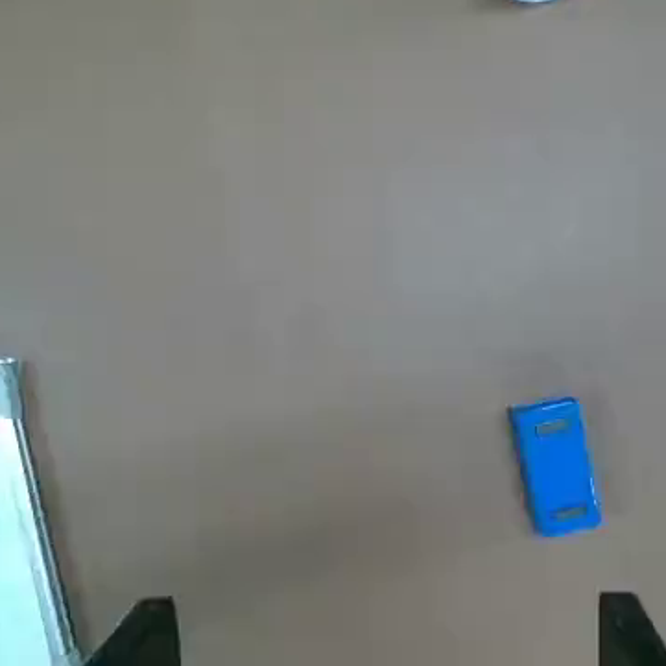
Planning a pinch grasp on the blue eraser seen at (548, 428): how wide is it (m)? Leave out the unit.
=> 0.055
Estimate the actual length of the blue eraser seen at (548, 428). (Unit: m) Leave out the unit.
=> 0.110
